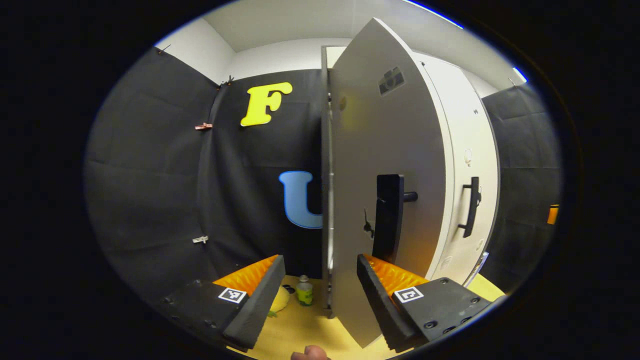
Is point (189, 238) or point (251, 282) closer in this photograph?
point (251, 282)

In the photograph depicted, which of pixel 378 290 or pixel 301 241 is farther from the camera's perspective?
pixel 301 241

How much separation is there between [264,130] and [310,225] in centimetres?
61.8

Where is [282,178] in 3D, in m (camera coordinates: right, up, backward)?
(-0.186, 0.018, -0.781)

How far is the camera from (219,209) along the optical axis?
2.453 ft

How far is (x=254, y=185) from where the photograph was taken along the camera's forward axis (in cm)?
77.6

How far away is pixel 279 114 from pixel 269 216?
0.621 m

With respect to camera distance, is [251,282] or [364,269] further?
[364,269]

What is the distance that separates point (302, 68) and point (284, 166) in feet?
2.472

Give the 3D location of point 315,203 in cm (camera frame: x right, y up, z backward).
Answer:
(-2.2, -12.2, -78.2)

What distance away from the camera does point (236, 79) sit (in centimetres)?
79.9

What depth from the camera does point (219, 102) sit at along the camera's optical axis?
77.1 centimetres

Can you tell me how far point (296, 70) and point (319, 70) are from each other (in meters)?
0.150

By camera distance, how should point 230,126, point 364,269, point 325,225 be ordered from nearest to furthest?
point 364,269 → point 325,225 → point 230,126

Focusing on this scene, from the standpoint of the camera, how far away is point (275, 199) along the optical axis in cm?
78.1

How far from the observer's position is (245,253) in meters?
0.761

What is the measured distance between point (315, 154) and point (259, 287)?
0.738 meters

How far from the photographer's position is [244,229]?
768mm

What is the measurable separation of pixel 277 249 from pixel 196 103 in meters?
1.083

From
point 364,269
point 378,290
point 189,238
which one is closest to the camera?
point 378,290

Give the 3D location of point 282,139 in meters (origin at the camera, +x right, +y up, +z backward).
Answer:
(-0.195, 0.246, -0.780)

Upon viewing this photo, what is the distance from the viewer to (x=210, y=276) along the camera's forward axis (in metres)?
0.625

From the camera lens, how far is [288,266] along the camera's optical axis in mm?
781
